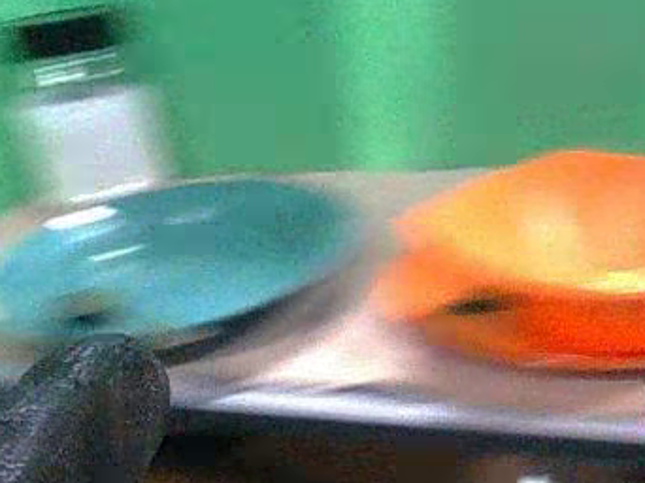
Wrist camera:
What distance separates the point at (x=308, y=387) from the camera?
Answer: approximately 360 millimeters
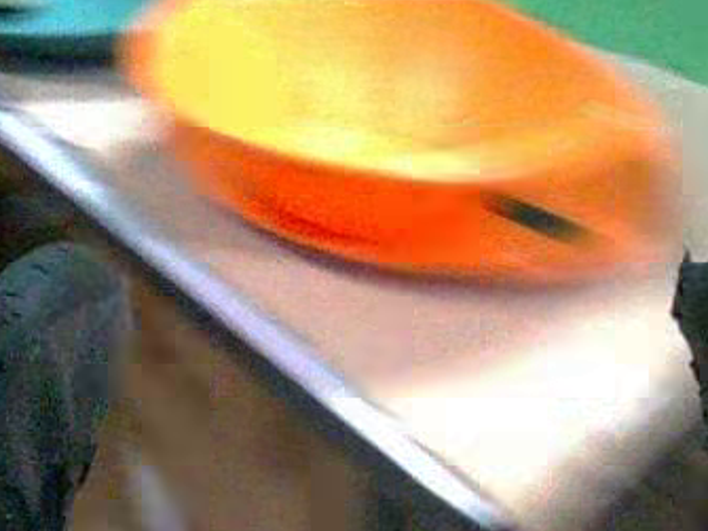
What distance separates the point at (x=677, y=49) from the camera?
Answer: approximately 490 millimeters
